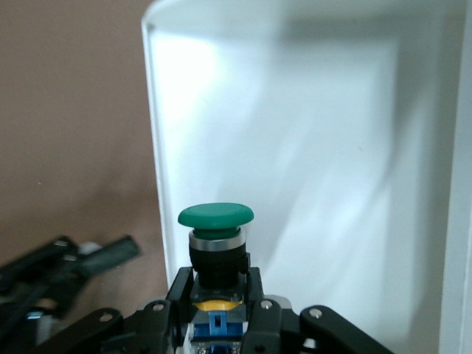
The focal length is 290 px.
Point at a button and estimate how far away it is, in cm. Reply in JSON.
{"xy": [216, 221], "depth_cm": 14.3}
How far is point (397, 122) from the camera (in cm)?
25.4
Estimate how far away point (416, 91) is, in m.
0.245
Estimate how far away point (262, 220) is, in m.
0.277
